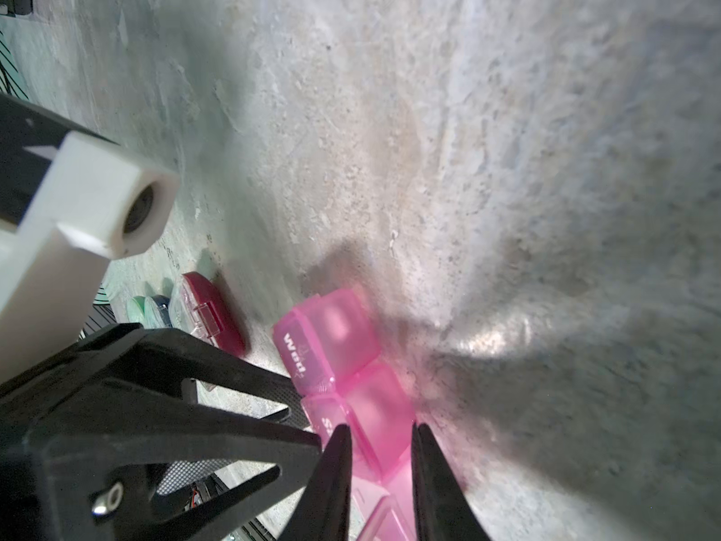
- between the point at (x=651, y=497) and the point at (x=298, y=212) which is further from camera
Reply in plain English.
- The point at (x=298, y=212), I'd say.
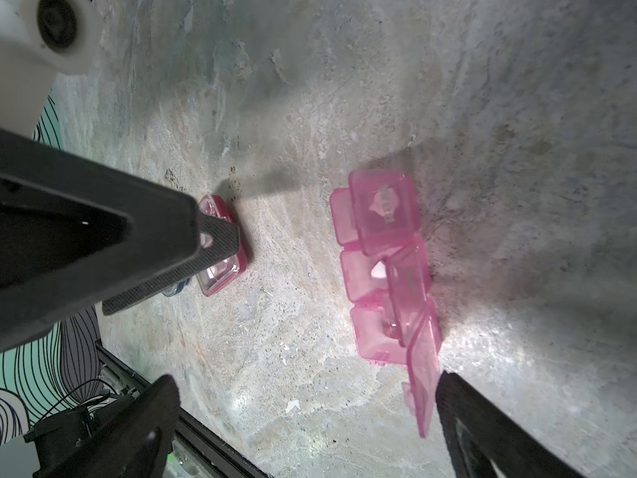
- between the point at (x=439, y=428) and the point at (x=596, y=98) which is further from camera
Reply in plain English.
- The point at (x=439, y=428), I'd say.
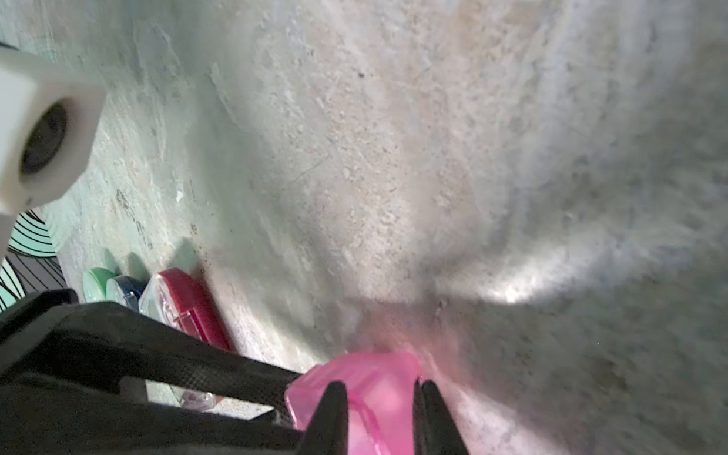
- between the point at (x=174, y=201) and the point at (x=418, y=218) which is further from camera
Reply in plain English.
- The point at (x=174, y=201), I'd say.
